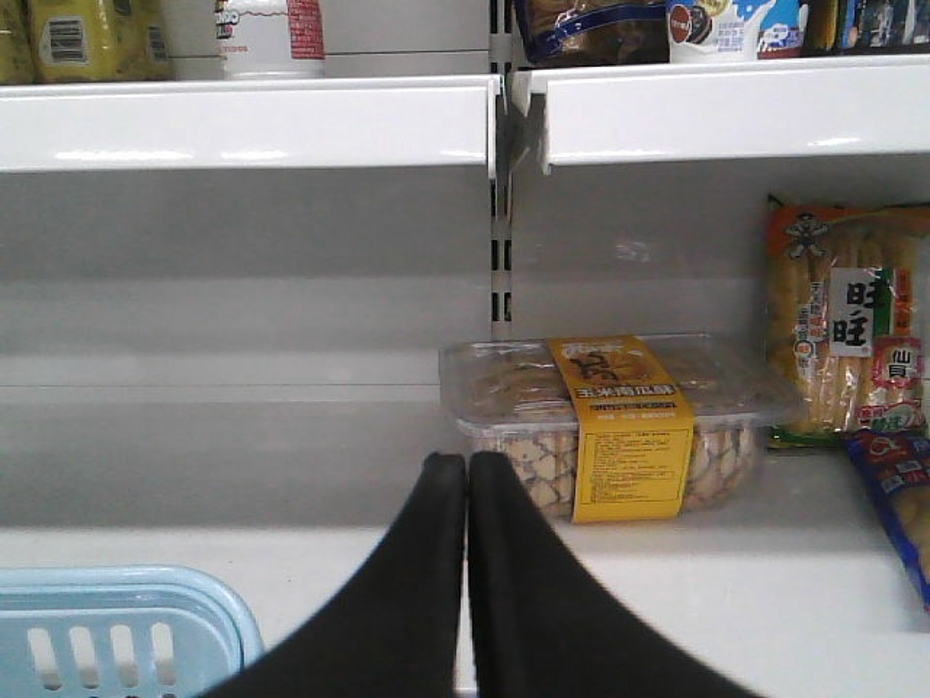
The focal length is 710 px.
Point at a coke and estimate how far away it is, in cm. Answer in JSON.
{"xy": [271, 38], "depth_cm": 34.4}
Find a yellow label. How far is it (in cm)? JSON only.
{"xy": [624, 422], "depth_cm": 45.1}
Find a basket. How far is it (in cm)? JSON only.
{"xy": [130, 604], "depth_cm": 30.8}
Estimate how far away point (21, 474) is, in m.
0.59
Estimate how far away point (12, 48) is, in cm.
44.8
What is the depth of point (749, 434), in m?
0.47
